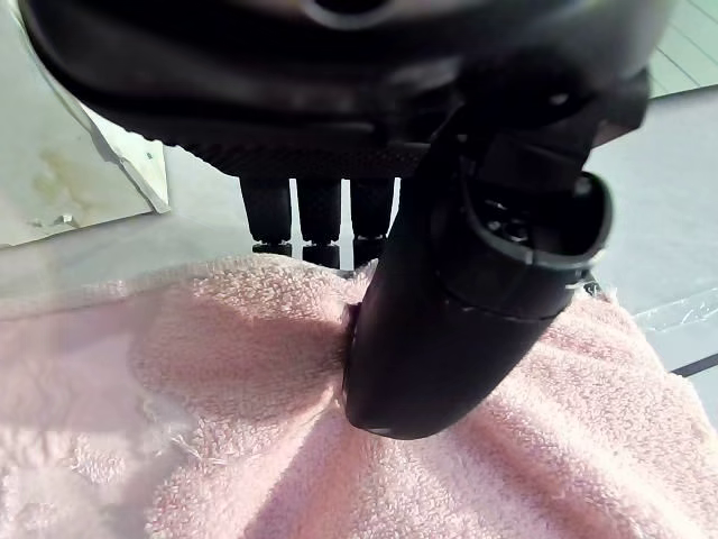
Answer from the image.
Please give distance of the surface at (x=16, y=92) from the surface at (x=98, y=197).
86 millimeters.

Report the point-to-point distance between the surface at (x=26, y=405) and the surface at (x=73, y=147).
172 millimeters.

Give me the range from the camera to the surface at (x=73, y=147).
227 millimeters.

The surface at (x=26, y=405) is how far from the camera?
146 millimeters.

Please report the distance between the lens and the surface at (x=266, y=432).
88 millimeters.

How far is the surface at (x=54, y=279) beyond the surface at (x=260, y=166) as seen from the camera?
186 millimeters.

